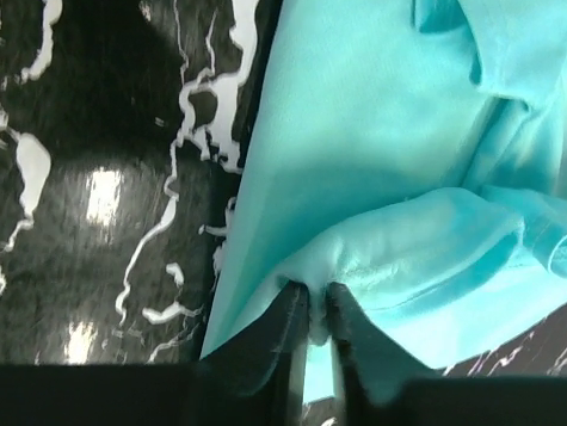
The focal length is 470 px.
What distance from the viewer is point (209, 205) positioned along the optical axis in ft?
0.577

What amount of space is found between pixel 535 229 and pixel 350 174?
3.34 inches

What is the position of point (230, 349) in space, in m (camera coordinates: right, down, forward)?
(-0.010, 0.025, 0.087)

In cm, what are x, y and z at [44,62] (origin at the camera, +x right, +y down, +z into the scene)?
(-6.3, -4.0, 13.1)

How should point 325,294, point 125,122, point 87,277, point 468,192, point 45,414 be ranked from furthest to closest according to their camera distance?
1. point 468,192
2. point 87,277
3. point 125,122
4. point 325,294
5. point 45,414

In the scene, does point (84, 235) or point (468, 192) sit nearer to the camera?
point (84, 235)

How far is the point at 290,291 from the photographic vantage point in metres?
0.127

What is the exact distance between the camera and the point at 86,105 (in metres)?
0.141

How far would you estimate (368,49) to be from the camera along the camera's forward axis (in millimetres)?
161

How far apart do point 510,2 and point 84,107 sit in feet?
0.472

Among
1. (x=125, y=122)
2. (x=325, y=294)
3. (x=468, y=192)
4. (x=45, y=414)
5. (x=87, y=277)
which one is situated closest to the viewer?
(x=45, y=414)

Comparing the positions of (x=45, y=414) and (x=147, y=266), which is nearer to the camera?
(x=45, y=414)

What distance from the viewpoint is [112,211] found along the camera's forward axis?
6.35 inches

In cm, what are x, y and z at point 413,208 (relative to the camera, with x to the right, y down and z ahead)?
(5.2, -0.2, 18.2)

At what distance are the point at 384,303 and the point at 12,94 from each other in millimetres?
134

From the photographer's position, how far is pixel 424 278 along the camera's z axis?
17.1 cm

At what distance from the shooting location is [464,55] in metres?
0.171

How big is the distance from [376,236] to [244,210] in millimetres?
50

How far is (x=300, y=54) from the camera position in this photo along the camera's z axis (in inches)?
5.95

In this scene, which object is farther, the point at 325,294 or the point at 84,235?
the point at 84,235

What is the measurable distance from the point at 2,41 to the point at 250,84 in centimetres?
6.8

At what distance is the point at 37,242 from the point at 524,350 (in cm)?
39.3

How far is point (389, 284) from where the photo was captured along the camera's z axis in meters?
0.168
